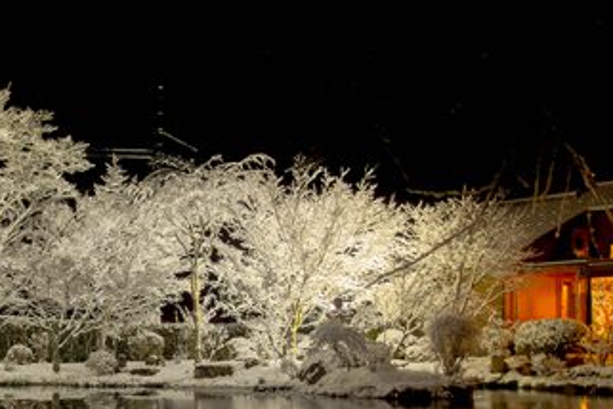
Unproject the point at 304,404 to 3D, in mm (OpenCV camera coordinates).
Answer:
(-33, 4041, 20457)

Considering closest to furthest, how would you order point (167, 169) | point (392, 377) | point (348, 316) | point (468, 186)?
1. point (468, 186)
2. point (392, 377)
3. point (348, 316)
4. point (167, 169)

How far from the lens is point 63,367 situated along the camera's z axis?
2790 cm

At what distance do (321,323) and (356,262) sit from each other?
545 centimetres

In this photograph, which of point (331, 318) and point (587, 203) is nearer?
point (331, 318)

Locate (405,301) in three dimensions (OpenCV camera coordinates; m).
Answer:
(2.79, 2.76, 29.28)

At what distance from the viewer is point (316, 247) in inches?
1053

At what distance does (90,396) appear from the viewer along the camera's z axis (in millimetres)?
21623

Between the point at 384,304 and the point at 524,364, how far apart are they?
16.2 ft

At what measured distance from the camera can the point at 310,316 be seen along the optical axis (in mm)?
29977

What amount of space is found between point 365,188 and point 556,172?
2580 cm

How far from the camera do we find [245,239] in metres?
28.1

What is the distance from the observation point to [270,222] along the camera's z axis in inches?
1075

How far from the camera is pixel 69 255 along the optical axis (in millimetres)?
26357

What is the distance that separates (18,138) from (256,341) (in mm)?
8763

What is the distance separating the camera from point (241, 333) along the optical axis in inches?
1207

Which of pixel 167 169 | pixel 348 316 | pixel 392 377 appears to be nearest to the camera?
pixel 392 377

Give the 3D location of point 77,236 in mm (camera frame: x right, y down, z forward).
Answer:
(-6243, 839, 27185)

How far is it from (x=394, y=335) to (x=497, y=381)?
13.9 ft

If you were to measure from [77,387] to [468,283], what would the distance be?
11.2 metres

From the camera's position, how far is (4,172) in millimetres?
27741

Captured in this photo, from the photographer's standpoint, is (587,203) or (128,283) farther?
(587,203)

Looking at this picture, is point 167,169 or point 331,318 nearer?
point 331,318
